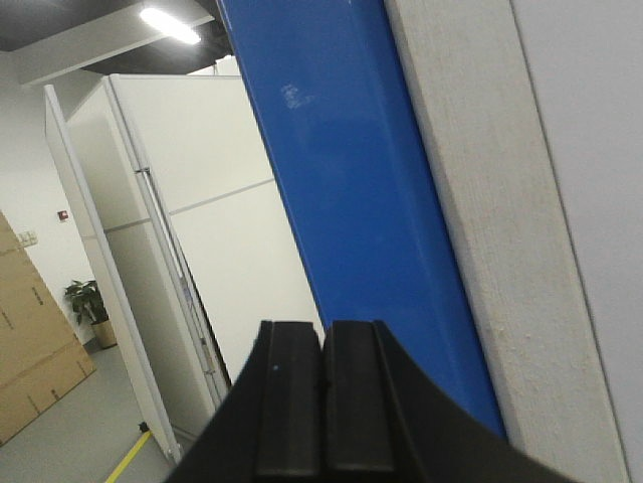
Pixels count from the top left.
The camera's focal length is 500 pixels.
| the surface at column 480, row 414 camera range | 11.6in. |
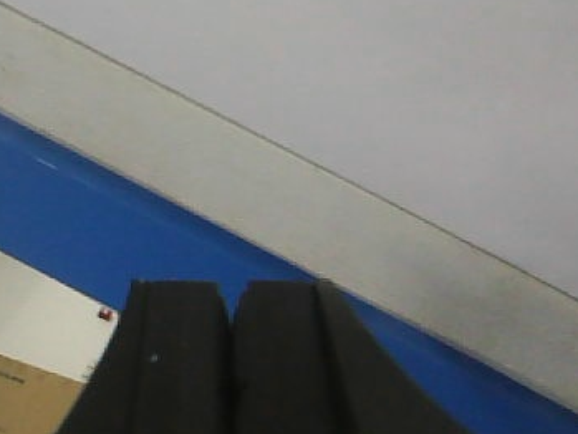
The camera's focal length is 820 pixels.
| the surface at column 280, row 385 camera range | 3.7in. |
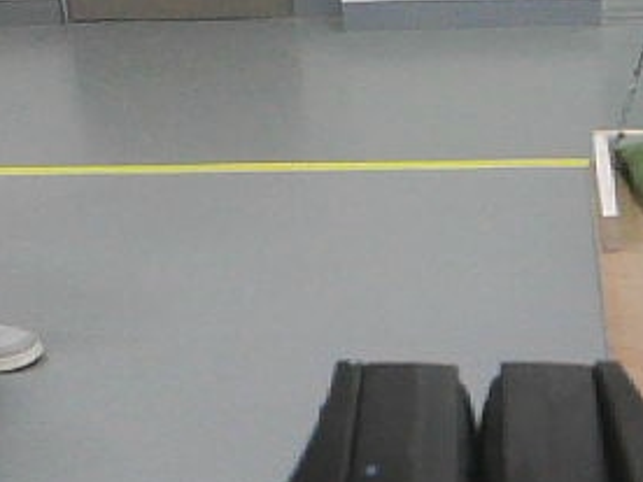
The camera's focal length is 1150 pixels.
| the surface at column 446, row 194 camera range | 108.3in. |
